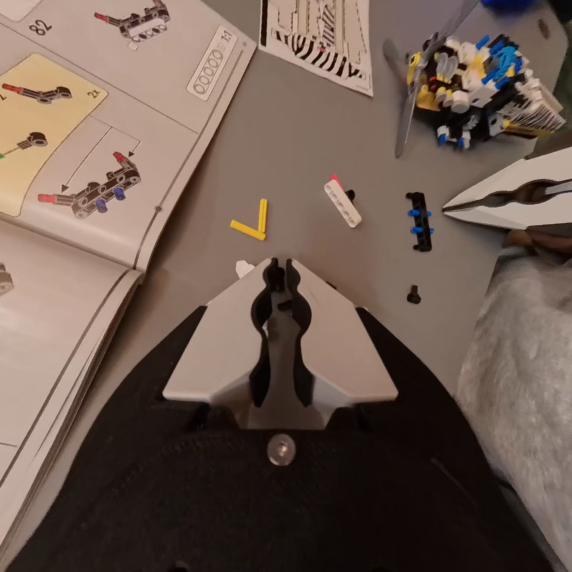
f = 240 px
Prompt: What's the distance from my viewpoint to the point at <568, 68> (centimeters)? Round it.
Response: 235 centimeters.

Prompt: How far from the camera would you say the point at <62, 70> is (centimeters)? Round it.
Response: 12 centimeters.

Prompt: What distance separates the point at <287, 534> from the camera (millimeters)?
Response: 40 millimeters.

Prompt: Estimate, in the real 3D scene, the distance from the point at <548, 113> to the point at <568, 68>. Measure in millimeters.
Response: 3822 millimeters.

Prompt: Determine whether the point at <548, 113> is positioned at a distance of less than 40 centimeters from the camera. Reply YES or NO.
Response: YES.

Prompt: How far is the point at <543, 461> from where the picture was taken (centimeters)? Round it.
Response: 17 centimeters.

